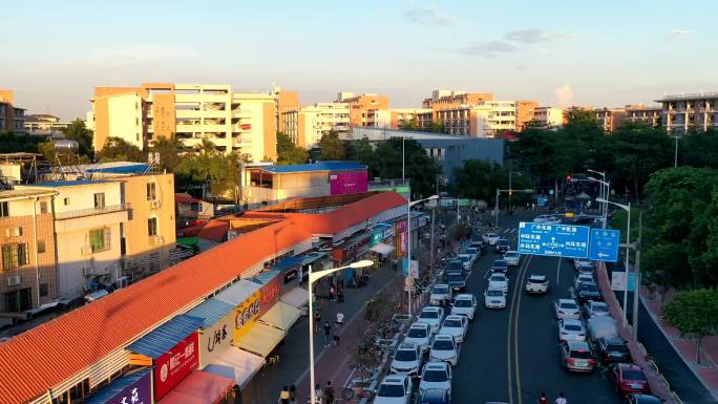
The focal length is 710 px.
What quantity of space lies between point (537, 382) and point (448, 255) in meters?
31.1

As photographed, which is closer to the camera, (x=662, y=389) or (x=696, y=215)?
(x=662, y=389)

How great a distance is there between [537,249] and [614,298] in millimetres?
11119

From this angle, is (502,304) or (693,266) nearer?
(693,266)

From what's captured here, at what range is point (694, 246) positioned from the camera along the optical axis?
3438 centimetres

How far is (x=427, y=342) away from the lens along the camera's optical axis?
30984 millimetres

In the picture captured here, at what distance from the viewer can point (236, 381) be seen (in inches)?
938

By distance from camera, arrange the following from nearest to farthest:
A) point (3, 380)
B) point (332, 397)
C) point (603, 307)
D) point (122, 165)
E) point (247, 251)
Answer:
point (3, 380), point (332, 397), point (247, 251), point (603, 307), point (122, 165)

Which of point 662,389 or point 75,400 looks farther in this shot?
point 662,389

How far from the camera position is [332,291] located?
4062cm

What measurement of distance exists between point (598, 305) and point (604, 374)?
9748mm

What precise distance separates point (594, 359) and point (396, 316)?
11.2 meters

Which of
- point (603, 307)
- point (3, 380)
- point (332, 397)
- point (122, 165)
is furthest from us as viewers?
point (122, 165)

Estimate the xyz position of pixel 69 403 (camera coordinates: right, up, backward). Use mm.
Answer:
(-6712, -4678, -16438)

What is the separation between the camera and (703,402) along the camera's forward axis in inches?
990

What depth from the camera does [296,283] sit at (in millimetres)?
36531

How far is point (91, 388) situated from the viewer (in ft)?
56.7

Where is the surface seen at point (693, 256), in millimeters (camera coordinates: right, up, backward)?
(15902, -2596, -33688)

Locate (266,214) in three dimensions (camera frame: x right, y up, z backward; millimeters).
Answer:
(-5493, -745, -41875)

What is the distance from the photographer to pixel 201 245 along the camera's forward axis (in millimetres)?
42156

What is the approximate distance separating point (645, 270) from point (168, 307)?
89.7 ft

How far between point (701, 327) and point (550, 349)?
6402 mm

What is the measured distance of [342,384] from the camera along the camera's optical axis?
86.8 feet
